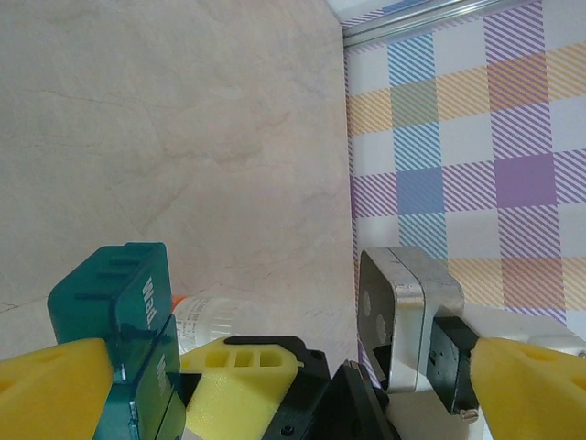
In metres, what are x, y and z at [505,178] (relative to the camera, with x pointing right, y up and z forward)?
(0.390, 0.077, 0.637)

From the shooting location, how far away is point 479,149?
65.8 cm

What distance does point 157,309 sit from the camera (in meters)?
0.114

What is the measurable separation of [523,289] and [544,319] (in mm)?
614

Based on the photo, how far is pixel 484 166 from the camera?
653 millimetres

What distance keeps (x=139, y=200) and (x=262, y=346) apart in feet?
0.537

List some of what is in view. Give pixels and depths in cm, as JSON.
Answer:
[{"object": "table", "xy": [183, 137], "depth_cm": 31.6}, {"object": "white bottle", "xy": [220, 316], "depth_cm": 23.9}]

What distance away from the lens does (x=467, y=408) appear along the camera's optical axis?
10.4 centimetres

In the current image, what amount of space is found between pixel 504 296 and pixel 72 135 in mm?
688

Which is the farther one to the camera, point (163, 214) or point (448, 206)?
point (448, 206)

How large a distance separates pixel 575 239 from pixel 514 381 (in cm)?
66.4

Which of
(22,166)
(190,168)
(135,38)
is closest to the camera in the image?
(22,166)

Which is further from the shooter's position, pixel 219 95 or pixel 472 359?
pixel 219 95

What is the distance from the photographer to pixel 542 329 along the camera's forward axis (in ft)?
0.344

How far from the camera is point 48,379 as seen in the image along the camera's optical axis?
0.072 metres

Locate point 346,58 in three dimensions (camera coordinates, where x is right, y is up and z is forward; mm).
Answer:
(128, 355, 781)

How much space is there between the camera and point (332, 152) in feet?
2.072

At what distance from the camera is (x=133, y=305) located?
0.320 ft
